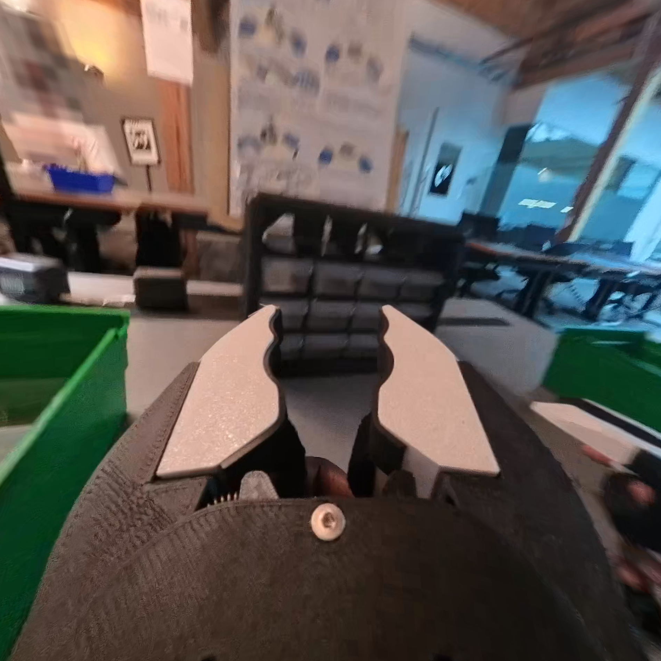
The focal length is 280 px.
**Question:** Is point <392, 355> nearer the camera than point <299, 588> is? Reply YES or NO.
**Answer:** NO.

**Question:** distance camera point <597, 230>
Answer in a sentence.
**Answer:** Point <597, 230> sits 177.1 inches from the camera.

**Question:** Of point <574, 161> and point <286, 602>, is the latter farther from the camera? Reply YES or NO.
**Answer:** NO.

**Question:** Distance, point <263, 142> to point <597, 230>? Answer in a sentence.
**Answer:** Between point <263, 142> and point <597, 230>, the distance is 241.8 inches.

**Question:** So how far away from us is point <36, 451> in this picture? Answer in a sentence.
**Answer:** From the lens, point <36, 451> is about 5.1 inches away.

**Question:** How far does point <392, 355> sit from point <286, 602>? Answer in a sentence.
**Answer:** As the crow flies, point <286, 602> to point <392, 355> is 2.7 inches.

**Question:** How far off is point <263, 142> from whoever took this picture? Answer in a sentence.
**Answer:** From where the picture was taken, point <263, 142> is about 17.6 inches away.

